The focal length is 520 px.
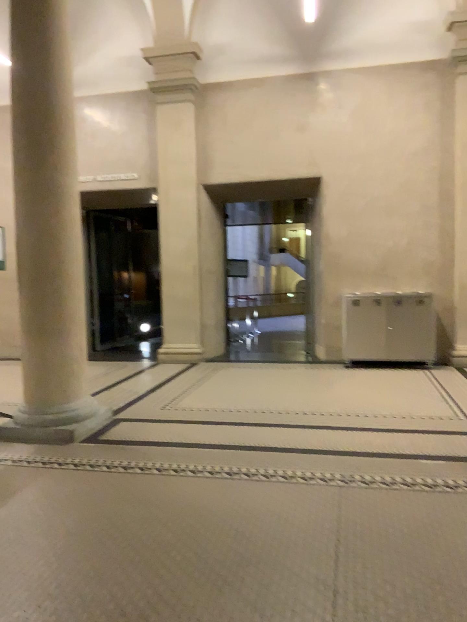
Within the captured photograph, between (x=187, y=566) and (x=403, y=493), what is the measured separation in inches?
56.0

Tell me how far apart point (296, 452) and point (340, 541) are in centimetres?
132

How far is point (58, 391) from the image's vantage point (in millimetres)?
4352

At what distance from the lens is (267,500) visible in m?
3.04

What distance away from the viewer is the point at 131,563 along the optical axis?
2.40m

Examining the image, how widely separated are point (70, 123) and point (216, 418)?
9.37 ft

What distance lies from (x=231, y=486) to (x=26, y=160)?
3075 mm

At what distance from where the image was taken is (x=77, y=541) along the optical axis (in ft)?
8.54

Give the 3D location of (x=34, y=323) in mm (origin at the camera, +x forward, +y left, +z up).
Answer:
(4367, 1672, -160)

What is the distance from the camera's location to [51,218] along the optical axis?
4.27 metres

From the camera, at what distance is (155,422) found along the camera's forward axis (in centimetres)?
464

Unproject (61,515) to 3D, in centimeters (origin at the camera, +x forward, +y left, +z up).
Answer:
(290, 96, -118)

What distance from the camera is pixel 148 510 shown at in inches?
116

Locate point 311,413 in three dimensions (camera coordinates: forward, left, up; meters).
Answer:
(4.79, -0.73, -1.01)

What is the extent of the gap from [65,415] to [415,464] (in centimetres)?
284

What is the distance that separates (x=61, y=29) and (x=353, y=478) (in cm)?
411

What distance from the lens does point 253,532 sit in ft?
8.77

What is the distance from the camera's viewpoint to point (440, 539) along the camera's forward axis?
8.37 feet
